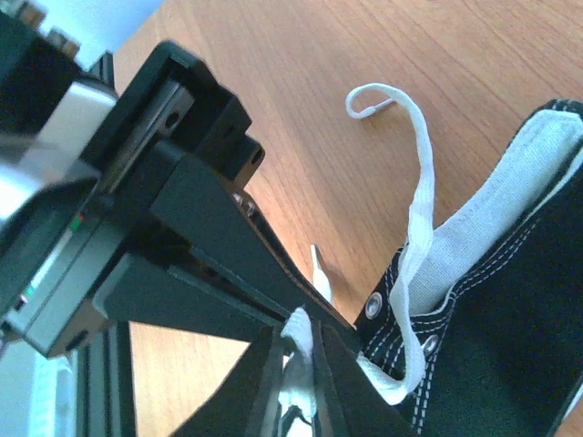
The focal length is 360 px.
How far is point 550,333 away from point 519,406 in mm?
28

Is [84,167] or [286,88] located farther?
[286,88]

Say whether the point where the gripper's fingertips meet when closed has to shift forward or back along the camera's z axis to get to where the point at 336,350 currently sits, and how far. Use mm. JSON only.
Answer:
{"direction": "back", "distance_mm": 23}

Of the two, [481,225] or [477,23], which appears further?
[477,23]

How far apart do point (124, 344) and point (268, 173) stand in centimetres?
18.8

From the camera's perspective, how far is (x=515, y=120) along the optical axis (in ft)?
0.599

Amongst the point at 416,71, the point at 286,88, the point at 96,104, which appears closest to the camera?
the point at 96,104

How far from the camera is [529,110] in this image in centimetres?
18.0

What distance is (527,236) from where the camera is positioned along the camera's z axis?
0.426ft

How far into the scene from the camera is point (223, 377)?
22.9cm

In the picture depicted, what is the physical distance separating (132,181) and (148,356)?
0.220m

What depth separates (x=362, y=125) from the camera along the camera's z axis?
0.235 metres

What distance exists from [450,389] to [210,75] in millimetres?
143

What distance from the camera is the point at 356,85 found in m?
0.249

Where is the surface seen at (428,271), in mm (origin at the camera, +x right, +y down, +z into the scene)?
(52, 21, 136)

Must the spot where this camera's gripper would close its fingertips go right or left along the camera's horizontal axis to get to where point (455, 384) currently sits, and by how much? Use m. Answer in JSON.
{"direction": "right", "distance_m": 0.061}

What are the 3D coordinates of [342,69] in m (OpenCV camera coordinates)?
(0.037, -0.109, 0.261)

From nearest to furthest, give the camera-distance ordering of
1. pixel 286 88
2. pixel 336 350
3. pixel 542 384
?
pixel 336 350 < pixel 542 384 < pixel 286 88

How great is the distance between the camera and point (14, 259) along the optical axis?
0.101 m

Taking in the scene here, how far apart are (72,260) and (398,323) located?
0.336 ft

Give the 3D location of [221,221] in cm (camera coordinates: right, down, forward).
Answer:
(-2.0, 0.1, 10.2)

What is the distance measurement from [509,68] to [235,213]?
0.595 feet

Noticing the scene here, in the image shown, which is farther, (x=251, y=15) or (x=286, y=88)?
(x=251, y=15)

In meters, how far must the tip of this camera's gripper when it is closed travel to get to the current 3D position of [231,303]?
0.023

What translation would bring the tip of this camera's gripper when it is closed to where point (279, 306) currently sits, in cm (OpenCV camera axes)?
(-0.5, -0.7, 1.3)

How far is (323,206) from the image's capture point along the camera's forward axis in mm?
230

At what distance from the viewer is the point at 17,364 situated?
0.381m
